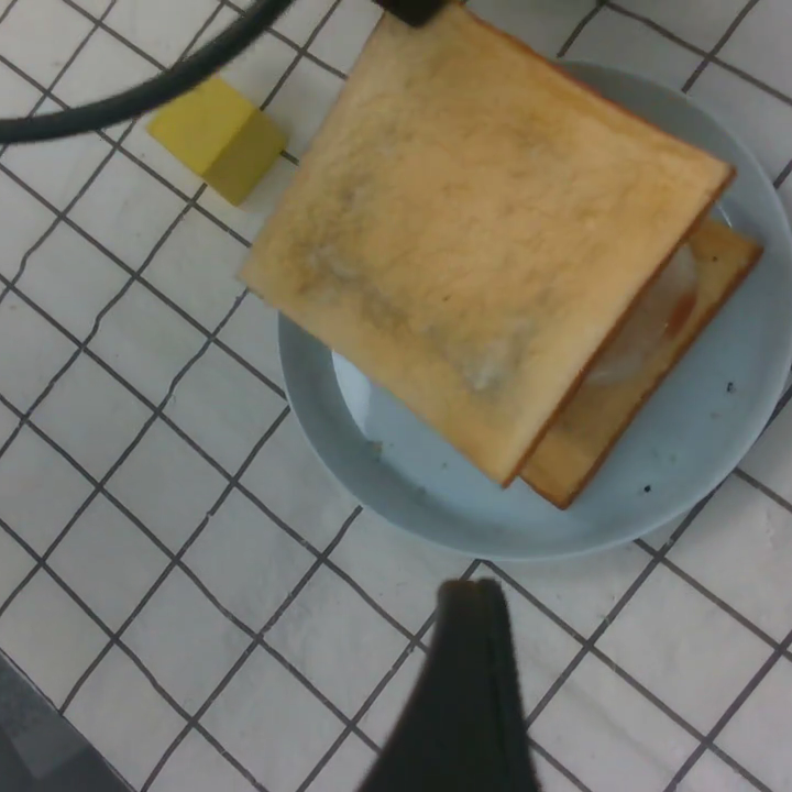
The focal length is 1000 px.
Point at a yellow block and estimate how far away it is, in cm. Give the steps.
Position in the image: (209, 128)
Edges: (189, 169), (248, 100)
Apparent span = sqrt((248 - 189)^2 + (169 - 100)^2) = 91 px
Real span ≈ 3.5 cm
Depth = focal length * real span / apparent span = 1000 * 3.5 / 91 = 38.5 cm
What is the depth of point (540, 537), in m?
0.354
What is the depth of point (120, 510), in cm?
41.2
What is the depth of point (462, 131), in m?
0.317
